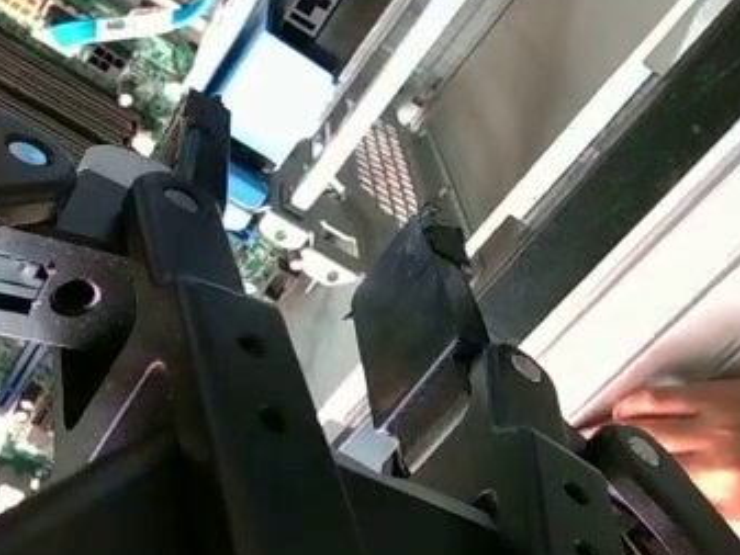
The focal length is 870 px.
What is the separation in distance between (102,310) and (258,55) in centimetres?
10.7

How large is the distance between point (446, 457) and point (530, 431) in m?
0.02

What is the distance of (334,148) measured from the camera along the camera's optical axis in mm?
216

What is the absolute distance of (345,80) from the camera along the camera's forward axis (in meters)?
0.21

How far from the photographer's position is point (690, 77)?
0.636 ft

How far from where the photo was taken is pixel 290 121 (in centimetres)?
20.8

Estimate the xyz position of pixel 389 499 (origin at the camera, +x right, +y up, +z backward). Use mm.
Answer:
(2, -22, -88)

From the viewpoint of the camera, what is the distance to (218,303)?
0.09 meters

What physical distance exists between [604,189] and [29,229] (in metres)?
0.14

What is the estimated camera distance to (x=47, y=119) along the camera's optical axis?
0.34 m

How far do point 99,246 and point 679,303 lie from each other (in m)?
0.39

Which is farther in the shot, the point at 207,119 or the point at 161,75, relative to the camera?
the point at 161,75

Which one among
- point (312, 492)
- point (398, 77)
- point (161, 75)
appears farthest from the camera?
point (161, 75)

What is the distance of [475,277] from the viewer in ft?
0.72

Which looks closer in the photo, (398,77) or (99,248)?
(99,248)

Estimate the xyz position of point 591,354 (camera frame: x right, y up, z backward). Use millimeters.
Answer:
(111, -39, -458)

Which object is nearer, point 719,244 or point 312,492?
point 312,492

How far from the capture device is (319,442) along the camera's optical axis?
3.15 inches

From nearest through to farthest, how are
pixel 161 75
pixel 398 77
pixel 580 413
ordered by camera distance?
pixel 398 77, pixel 161 75, pixel 580 413

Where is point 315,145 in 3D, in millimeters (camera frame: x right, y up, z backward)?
(-14, 34, -223)

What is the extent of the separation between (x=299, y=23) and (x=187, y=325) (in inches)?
5.18

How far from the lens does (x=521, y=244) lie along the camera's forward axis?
21.3 centimetres

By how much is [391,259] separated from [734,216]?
0.31 meters
